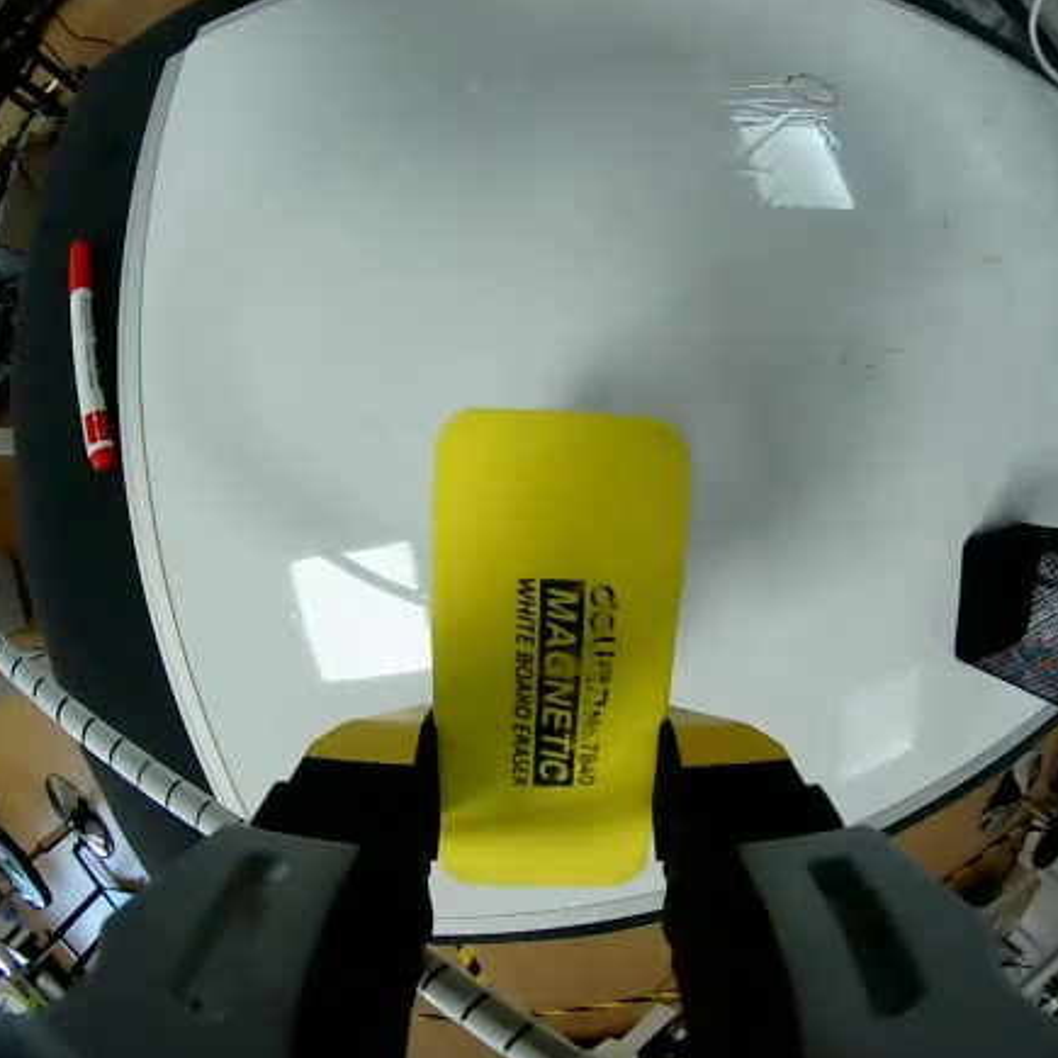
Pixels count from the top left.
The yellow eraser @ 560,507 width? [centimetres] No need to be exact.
5

